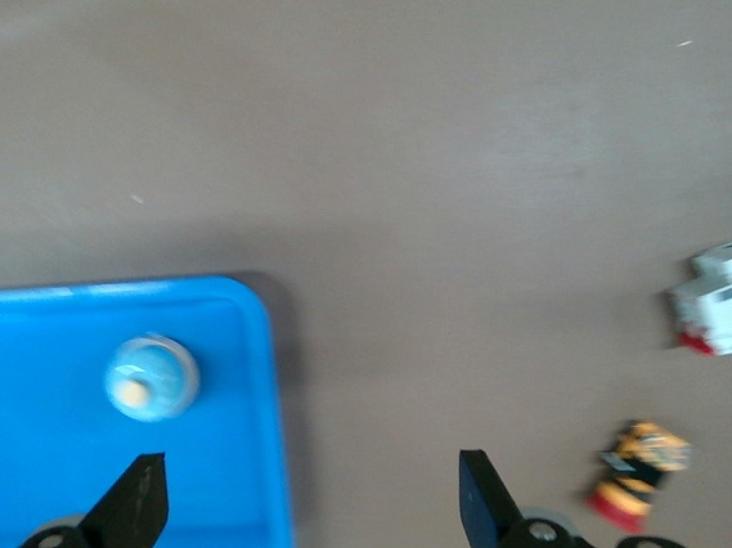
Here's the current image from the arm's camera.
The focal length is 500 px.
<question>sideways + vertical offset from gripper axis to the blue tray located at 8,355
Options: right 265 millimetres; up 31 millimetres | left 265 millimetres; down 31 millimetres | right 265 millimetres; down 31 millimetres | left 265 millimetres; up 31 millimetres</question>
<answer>left 265 millimetres; down 31 millimetres</answer>
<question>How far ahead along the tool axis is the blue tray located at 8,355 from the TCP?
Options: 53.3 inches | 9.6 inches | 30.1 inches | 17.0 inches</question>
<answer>9.6 inches</answer>
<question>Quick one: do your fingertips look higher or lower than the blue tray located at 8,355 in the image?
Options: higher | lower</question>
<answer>lower</answer>
